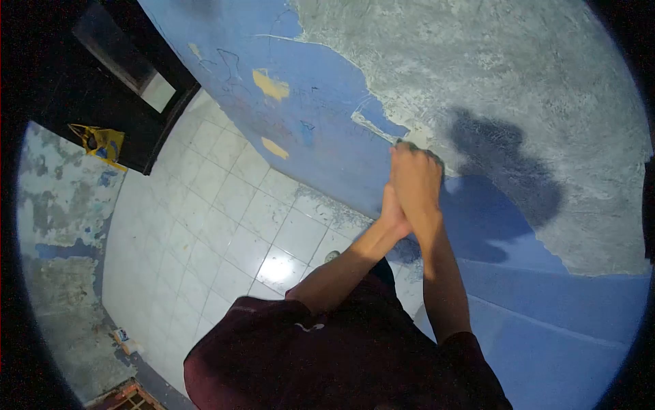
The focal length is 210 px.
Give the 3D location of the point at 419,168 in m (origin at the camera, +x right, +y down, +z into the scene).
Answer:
(0.118, -0.060, 0.283)

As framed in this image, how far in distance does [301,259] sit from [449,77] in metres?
1.385

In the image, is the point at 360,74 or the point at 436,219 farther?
the point at 436,219

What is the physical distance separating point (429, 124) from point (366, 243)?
0.230 m

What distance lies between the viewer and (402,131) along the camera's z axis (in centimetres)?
35.1

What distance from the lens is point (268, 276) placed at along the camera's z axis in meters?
1.381

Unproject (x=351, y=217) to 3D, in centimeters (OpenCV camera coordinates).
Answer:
(9.5, 5.0, 144.6)

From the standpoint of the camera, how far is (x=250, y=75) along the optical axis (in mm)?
372

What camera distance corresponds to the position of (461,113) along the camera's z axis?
22.5 cm

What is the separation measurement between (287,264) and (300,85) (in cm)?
125.4

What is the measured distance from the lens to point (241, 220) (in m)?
1.438

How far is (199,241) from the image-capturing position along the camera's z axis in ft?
4.565

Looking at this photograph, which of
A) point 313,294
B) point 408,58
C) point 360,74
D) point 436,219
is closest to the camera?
point 408,58

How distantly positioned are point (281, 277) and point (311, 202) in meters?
0.573

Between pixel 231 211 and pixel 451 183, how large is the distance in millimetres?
1479

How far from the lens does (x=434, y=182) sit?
0.956 ft

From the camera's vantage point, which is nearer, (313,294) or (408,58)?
(408,58)

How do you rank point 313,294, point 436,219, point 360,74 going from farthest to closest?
point 313,294 → point 436,219 → point 360,74

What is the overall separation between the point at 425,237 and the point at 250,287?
4.598 ft

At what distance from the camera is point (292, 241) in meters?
1.438

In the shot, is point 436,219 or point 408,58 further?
point 436,219

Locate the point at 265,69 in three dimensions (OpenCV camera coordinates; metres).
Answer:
(-0.148, -0.285, 0.337)

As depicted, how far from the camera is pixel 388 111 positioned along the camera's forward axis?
313 mm
